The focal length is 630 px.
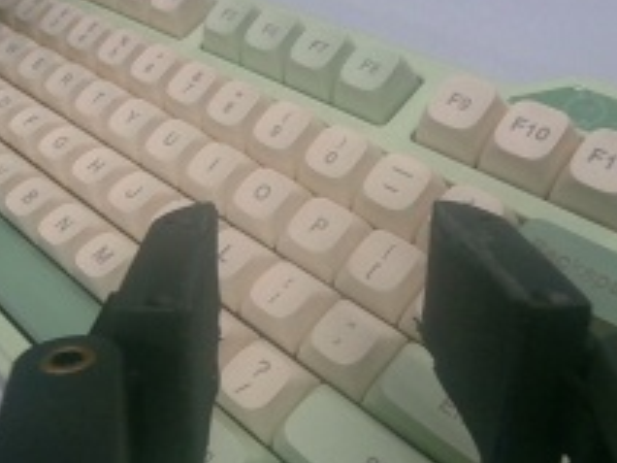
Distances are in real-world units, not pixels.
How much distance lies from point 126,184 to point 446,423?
0.353 feet

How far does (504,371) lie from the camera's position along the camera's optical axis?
0.078 meters

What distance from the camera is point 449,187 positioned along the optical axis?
0.157 m

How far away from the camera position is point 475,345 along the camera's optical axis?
0.282 feet

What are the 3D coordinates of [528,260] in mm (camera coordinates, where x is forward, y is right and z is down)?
(85, 29, 4)

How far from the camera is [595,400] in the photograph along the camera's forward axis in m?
0.072

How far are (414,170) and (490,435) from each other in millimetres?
82

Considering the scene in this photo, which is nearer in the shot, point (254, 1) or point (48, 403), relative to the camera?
point (48, 403)

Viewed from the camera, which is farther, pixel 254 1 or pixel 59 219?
pixel 254 1

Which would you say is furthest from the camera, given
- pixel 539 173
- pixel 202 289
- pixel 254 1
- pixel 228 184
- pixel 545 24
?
pixel 545 24

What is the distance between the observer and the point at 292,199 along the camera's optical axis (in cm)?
16.0

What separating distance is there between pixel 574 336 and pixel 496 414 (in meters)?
0.014

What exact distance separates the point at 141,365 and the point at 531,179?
0.106 metres

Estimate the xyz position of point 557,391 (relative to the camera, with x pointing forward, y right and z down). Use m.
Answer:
(0.077, 0.030, 0.020)

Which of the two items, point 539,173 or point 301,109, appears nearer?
point 539,173

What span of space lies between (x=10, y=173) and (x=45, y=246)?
0.108 ft

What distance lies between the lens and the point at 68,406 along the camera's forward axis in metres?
0.063

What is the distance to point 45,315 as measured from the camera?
0.518 feet

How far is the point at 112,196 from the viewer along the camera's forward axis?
0.573 feet

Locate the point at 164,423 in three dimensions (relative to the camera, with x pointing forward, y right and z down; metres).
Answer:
(0.078, -0.018, 0.024)

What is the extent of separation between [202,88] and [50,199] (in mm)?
55

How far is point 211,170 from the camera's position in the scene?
0.172 metres

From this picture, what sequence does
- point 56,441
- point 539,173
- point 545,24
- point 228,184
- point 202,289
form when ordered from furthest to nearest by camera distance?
point 545,24 > point 228,184 > point 539,173 > point 202,289 > point 56,441
